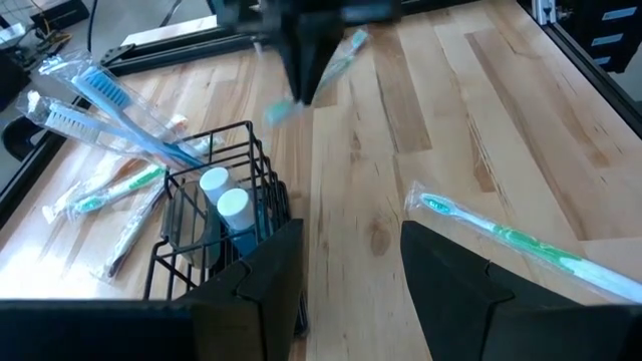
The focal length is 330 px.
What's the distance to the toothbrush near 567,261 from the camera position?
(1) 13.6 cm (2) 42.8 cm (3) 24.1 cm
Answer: (3)
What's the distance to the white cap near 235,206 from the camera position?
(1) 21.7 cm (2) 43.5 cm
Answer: (1)
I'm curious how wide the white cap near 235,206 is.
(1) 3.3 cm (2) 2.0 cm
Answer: (2)
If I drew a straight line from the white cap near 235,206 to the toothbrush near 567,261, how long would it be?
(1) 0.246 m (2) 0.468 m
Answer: (1)
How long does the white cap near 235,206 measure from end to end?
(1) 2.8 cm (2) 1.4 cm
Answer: (1)
